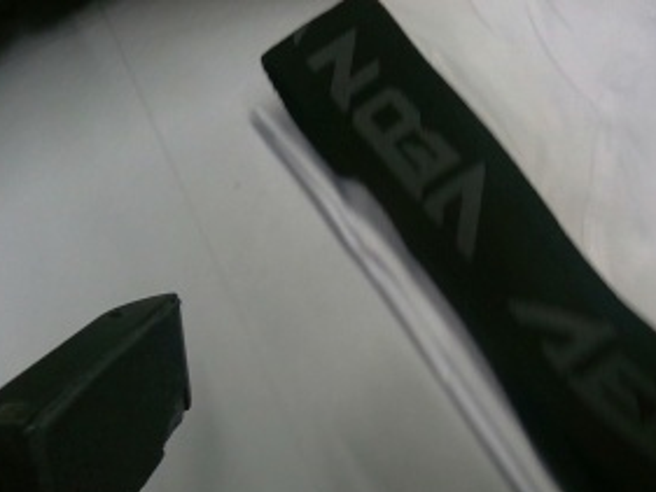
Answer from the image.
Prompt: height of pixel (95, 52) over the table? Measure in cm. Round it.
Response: 0

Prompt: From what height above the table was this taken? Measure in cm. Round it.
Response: 13

